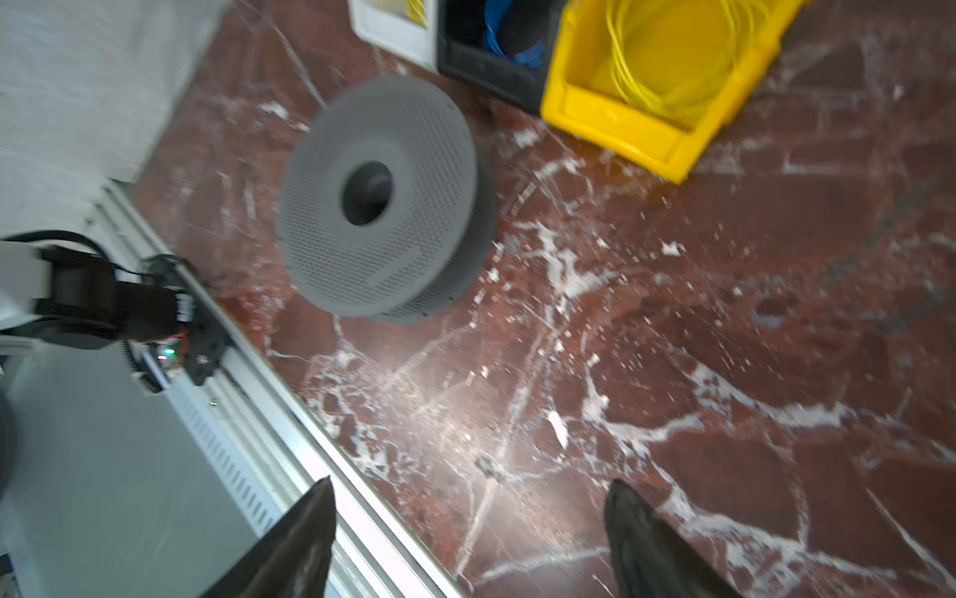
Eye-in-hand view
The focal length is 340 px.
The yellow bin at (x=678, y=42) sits 35.4 centimetres from the gripper's fingertips.
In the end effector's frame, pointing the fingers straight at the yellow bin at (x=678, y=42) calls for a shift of 17.9 centimetres right and 14.1 centimetres up.
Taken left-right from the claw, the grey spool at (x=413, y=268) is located 3.7 centimetres left.
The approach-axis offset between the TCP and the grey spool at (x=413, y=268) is 18.2 centimetres.
